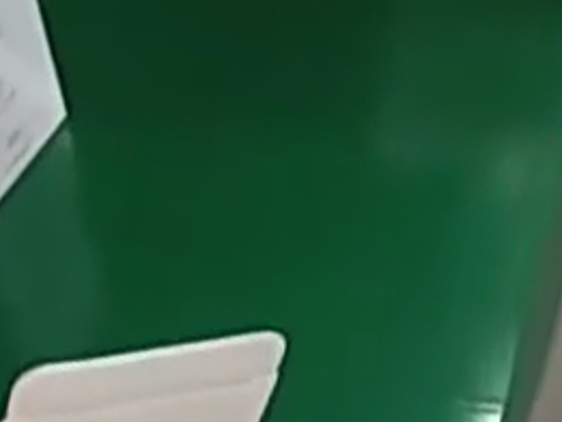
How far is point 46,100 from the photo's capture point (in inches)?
25.51

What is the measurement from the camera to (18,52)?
614mm

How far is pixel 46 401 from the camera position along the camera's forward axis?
34.2 centimetres

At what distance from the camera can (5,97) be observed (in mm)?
618
